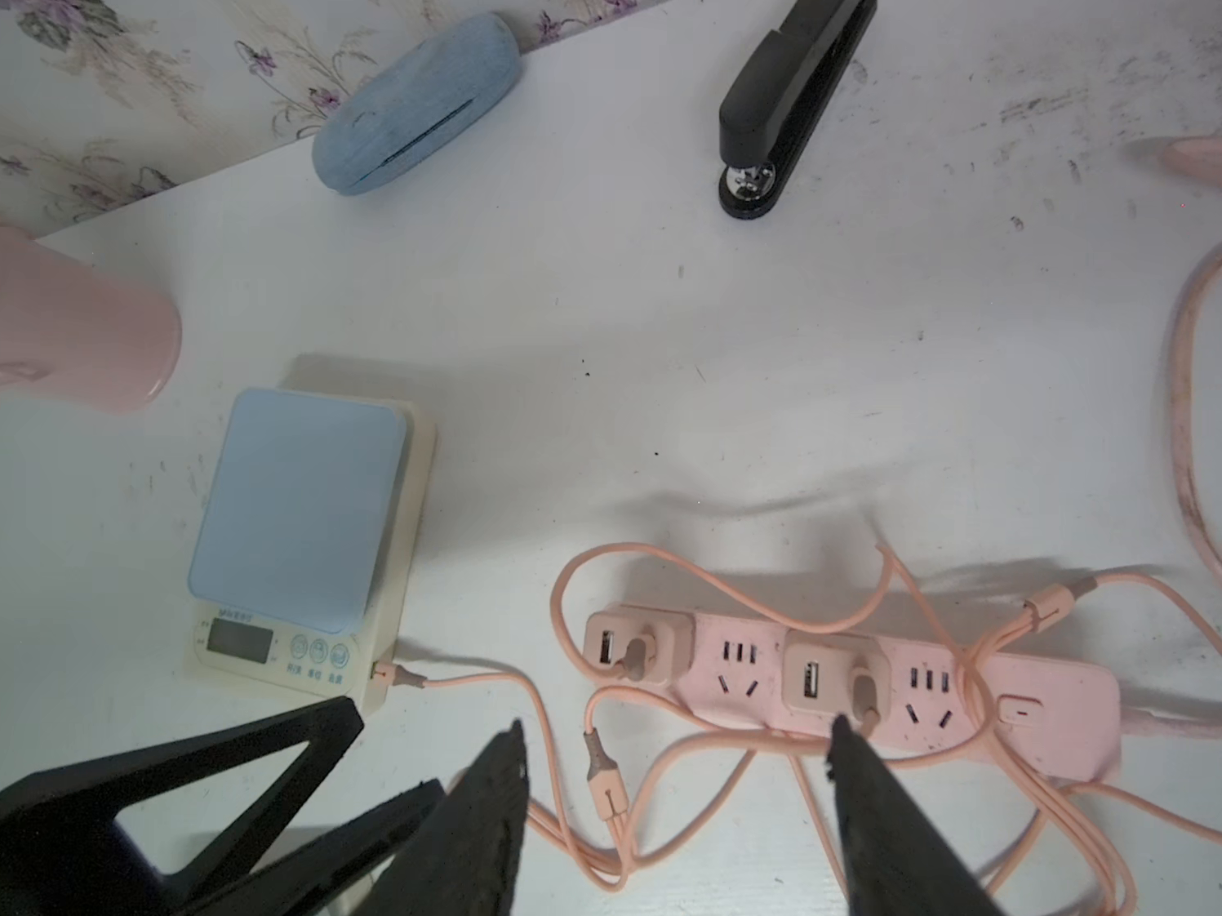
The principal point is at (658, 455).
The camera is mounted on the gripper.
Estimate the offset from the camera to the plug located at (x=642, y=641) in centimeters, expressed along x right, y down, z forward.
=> [-1.2, 7.2, 22.6]
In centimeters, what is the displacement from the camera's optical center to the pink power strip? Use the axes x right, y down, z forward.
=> [16.4, 9.8, 23.5]
